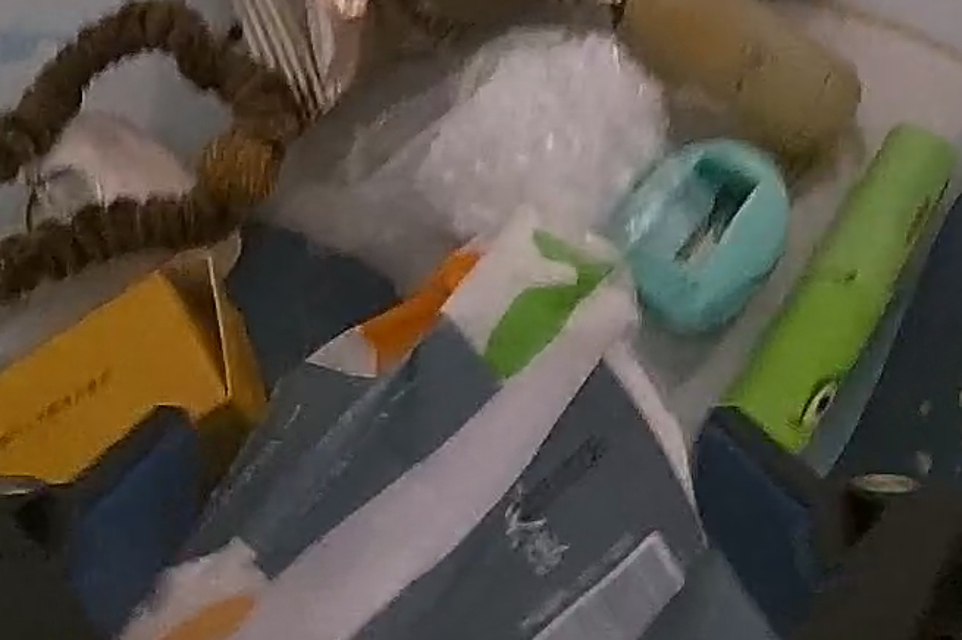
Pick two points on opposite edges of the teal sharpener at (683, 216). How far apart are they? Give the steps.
Actual span ~ 3.0 cm
Edge pixels: (640, 180), (763, 283)
Apparent span = sqrt((763 - 640)**2 + (283 - 180)**2) = 160 px
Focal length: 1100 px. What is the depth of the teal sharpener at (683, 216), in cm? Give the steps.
Distance from the camera = focal length * actual span / apparent span = 1100 * 3.0 / 160 = 20.6 cm
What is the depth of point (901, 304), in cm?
20.8
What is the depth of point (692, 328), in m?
0.200
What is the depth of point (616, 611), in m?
0.167
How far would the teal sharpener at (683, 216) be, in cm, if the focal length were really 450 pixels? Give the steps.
Distance from the camera = focal length * actual span / apparent span = 450 * 3.0 / 160 = 8.4 cm
